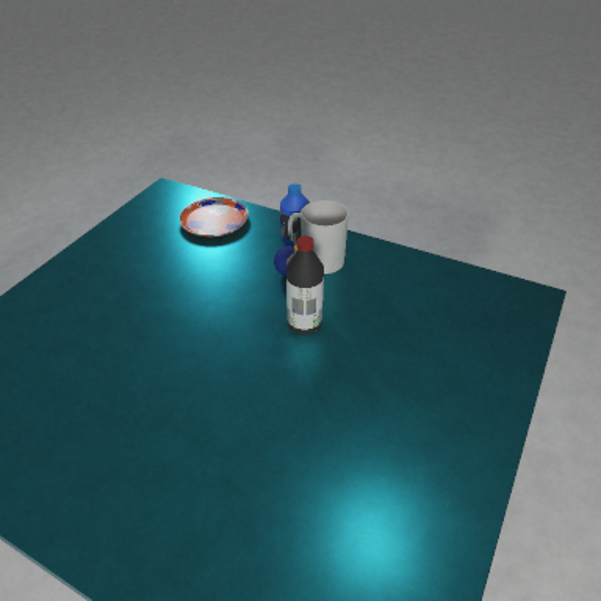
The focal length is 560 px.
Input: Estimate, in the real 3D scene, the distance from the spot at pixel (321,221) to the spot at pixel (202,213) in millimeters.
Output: 336
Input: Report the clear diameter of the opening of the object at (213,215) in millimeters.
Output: 168
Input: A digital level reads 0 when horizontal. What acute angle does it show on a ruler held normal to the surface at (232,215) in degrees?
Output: 88
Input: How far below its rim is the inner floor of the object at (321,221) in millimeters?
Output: 125
